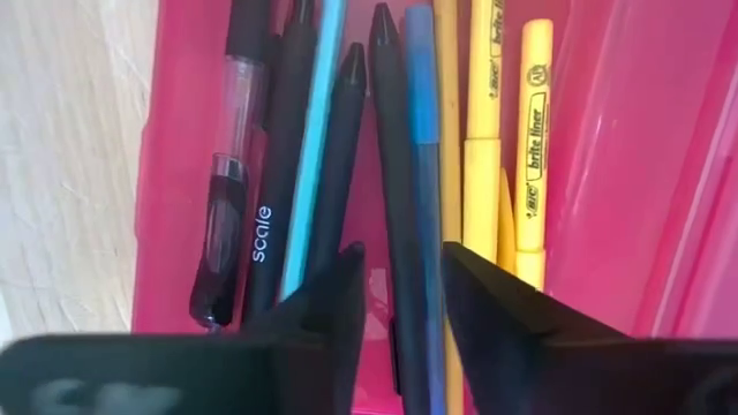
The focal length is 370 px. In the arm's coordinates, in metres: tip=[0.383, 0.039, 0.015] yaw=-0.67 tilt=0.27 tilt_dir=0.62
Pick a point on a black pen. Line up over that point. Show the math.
Black pen: at (386, 138)
Spot straight below the gripper: (396, 263)
Gap right in the picture ≈ -0.003 m
Gap up in the picture ≈ 0.039 m
Picture right, in the arm's axes = (cos(yaw), sin(yaw)) = (cos(-0.67), sin(-0.67)) = (0.784, -0.621)
Picture up, in the arm's axes = (-sin(yaw), cos(yaw)) = (0.621, 0.784)
Move = gap right × picture right + gap up × picture up = -0.003 × (0.784, -0.621) + 0.039 × (0.621, 0.784) = (0.022, 0.032) m
New position = tip + move = (0.383, 0.039) + (0.022, 0.032) = (0.405, 0.071) m
Distance to move = √(0.022² + 0.032²) = 0.039 m
Already lined up (within 0.02 m)? 0.039 ≥ 0.02, so no
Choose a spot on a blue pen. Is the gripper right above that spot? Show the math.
Blue pen: at (423, 128)
Spot straight below the gripper: (396, 263)
Gap right in the picture ≈ 0.008 m
Gap up in the picture ≈ 0.042 m
Picture right, in the arm's axes = (cos(yaw), sin(yaw)) = (cos(-0.67), sin(-0.67)) = (0.784, -0.621)
Picture up, in the arm's axes = (-sin(yaw), cos(yaw)) = (0.621, 0.784)
Move = gap right × picture right + gap up × picture up = 0.008 × (0.784, -0.621) + 0.042 × (0.621, 0.784) = (0.032, 0.028) m
New position = tip + move = (0.383, 0.039) + (0.032, 0.028) = (0.415, 0.067) m
Distance to move = √(0.032² + 0.028²) = 0.043 m
Lined up (within 0.02 m)? 0.043 ≥ 0.02, so no
